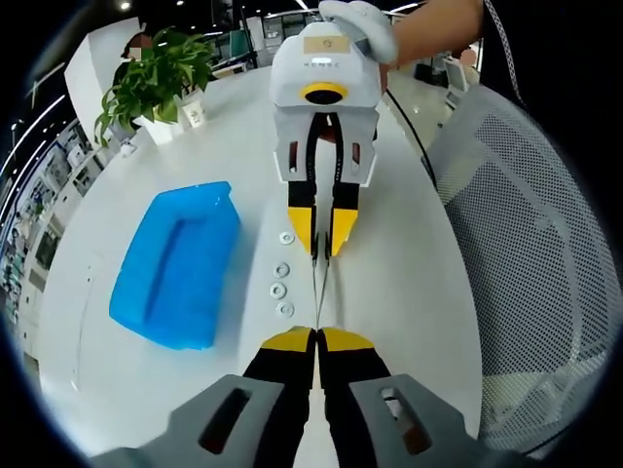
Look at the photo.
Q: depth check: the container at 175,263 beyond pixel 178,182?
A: No
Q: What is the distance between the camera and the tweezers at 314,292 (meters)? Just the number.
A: 0.179
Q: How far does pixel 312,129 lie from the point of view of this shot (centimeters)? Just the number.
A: 15.3
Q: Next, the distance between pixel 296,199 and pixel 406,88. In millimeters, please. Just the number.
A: 4098
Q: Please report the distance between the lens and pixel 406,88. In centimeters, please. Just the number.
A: 279.0
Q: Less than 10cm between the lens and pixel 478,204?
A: No
